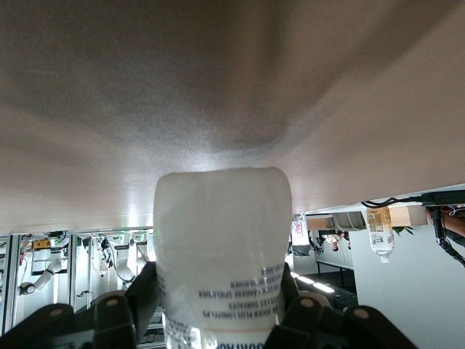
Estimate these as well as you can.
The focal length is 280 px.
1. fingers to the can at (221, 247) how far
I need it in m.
around 0.051 metres
